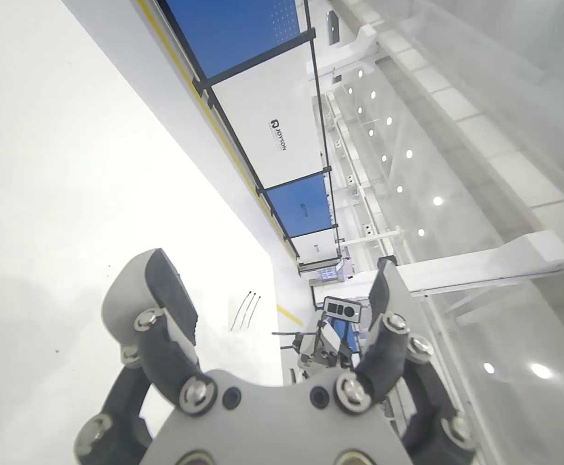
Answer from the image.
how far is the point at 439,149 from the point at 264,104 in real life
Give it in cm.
351.2 cm
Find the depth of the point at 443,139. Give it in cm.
367.1 cm
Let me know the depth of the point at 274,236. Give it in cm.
290.6 cm
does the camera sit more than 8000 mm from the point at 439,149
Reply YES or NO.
NO
